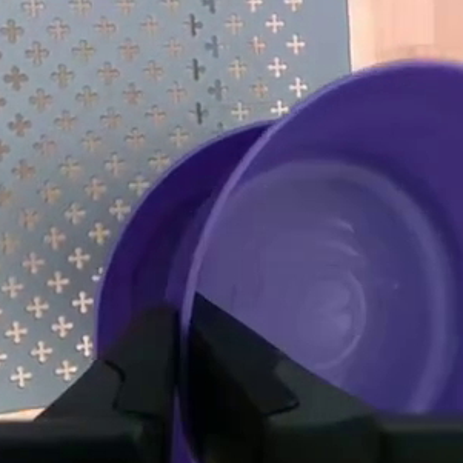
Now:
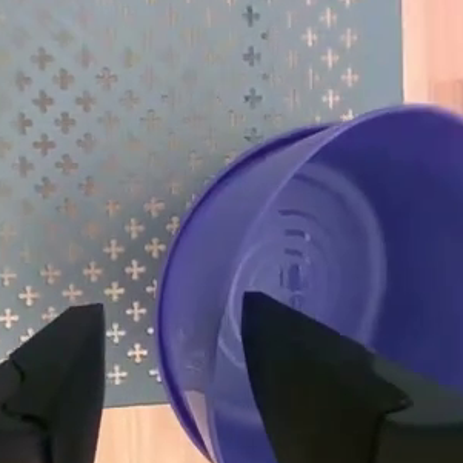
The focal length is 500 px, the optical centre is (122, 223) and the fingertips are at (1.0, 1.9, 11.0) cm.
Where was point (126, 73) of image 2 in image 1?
[58, 46]
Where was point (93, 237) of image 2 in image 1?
[31, 227]
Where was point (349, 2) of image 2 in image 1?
out of view
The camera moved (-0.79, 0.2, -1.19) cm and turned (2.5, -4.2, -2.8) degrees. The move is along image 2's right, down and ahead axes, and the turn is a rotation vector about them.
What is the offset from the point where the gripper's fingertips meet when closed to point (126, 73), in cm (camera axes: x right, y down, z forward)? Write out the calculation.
Match in image 1: (58, 46)
Lens distortion: small
With the camera's turn undone = (58, 46) rotated by (-2.5, 4.2, 2.8) degrees = (104, 69)
Disparity in x = 104 - 126 = -22 px
Pixels from centre = 104 - 122 = -18 px
Depth = (focal length · move right - pixels from centre · move ahead) / disparity = (500 · (-0.79) - (-18) · (-1.19)) / (-22) = (-395 - 21.42) / (-22) = -416.42 / (-22) = 18.9 cm
Right of the camera = (x - centre x) · depth / focal length = (126 - 122) · 18.9 / 500 = 0.2 cm
Down from the camera = (y - centre y) · depth / focal length = (73 - 223) · 18.9 / 500 = -5.7 cm
From the fingertips = (right, down, depth) - fingertips = (0.2, -5.7, 18.9) - (1.0, 1.9, 11.0) = (-0.8, -7.6, 7.9) cm
Would closing now pinch that exact spot? no
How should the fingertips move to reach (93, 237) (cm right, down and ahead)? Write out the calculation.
Match in image 1: (31, 227)
Lens distortion: small
With the camera's turn undone = (31, 227) rotated by (-2.5, 4.2, 2.8) degrees = (68, 245)
Disparity in x = 68 - 93 = -25 px
Pixels from centre = 68 - 122 = -54 px
Depth = (focal length · move right - pixels from centre · move ahead) / disparity = (500 · (-0.79) - (-54) · (-1.19)) / (-25) = (-395 - 64.26) / (-25) = -459.26 / (-25) = 18.4 cm
Right of the camera = (x - centre x) · depth / focal length = (93 - 122) · 18.4 / 500 = -1.1 cm
Down from the camera = (y - centre y) · depth / focal length = (237 - 223) · 18.4 / 500 = 0.5 cm
From the fingertips = (right, down, depth) - fingertips = (-1.1, 0.5, 18.4) - (1.0, 1.9, 11.0) = (-2.1, -1.4, 7.4) cm
Would closing now pinch that exact spot? no
